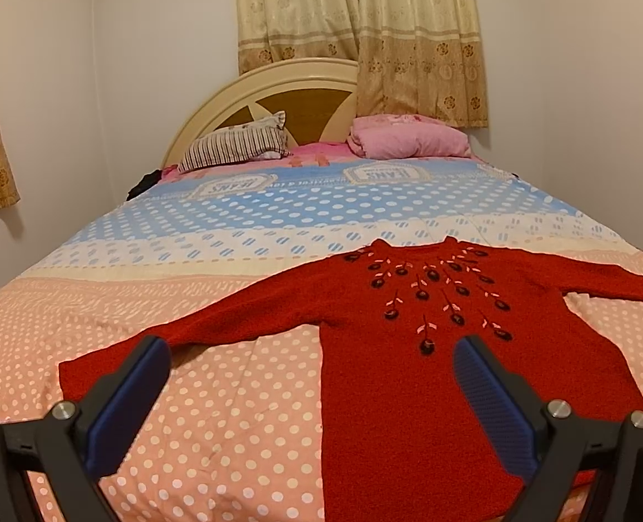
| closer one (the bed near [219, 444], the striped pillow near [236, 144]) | the bed |
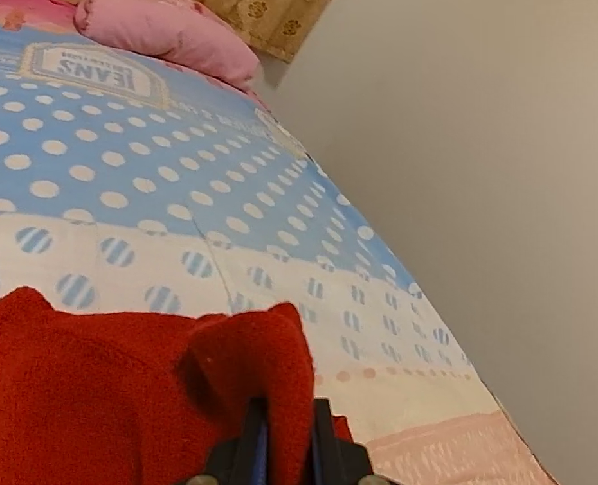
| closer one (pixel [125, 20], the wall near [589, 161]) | pixel [125, 20] |
